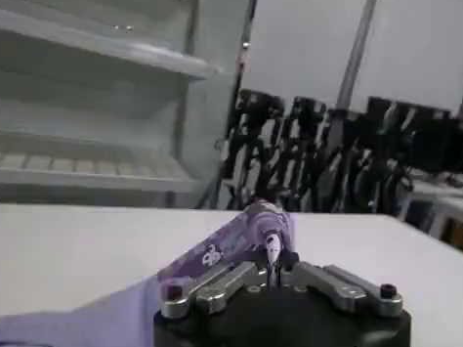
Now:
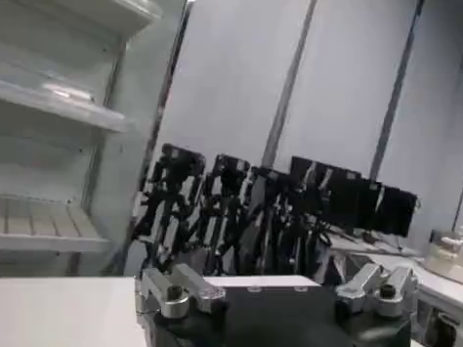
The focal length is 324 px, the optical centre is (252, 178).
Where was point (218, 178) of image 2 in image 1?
[295, 121]
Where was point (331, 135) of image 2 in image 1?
[415, 70]
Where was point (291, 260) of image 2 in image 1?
[370, 203]
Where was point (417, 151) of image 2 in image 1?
out of view
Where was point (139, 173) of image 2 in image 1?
[225, 119]
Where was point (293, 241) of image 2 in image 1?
[371, 185]
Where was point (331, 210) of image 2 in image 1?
[414, 152]
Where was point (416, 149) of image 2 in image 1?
out of view
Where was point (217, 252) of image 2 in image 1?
[296, 195]
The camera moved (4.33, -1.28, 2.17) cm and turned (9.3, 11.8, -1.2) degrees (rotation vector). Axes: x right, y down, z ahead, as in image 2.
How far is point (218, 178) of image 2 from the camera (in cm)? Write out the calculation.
Same point in image 1: (295, 121)
Lens distortion: small
Corrected for the turn = (295, 121) rotated by (-9.3, -11.8, 1.2) degrees = (228, 175)
Parallax in x = 228 − 218 = 10 px
Pixels from centre = 228 − 252 = -24 px
Depth = (focal length × move right − pixels from centre × move ahead) ÷ parallax = (324 × 4.33 − (-24) × 2.17) ÷ 10 = (1402.92 − (-52.08)) ÷ 10 = 1455 ÷ 10 = 145.5 cm
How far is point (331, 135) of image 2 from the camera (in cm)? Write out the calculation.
Same point in image 1: (415, 70)
Lens distortion: small
Corrected for the turn = (415, 70) rotated by (-9.3, -11.8, 1.2) degrees = (335, 134)
Parallax in x = 335 − 331 = 4 px, too small to triangulate
Depth by eye ≈ 243.7 cm
